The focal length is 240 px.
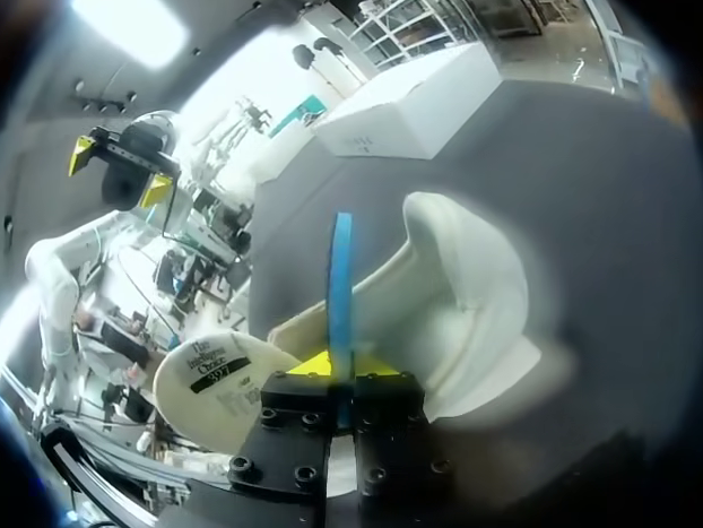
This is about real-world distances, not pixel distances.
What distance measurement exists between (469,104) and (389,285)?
0.358m

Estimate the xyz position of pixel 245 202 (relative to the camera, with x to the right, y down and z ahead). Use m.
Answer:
(-1.738, -1.006, 3.574)

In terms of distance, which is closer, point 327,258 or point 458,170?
point 458,170

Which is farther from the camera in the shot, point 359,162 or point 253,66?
point 253,66

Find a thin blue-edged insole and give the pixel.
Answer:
(339,294)

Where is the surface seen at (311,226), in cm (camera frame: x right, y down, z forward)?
(-7.5, -6.9, 43.7)

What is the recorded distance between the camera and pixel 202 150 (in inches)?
46.50

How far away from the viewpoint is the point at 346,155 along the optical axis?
0.545 meters

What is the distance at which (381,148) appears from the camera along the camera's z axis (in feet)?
1.283

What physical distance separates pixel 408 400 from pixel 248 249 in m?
2.416

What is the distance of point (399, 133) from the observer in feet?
1.015

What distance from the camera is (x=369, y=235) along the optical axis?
30.4cm

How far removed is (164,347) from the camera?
348.6 centimetres

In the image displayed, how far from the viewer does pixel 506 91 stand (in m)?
0.272

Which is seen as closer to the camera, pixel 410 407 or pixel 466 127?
pixel 410 407

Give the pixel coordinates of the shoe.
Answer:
(466, 294)

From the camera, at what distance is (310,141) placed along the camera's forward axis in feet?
3.410

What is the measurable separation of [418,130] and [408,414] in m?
0.322

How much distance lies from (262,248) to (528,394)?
58.6 cm
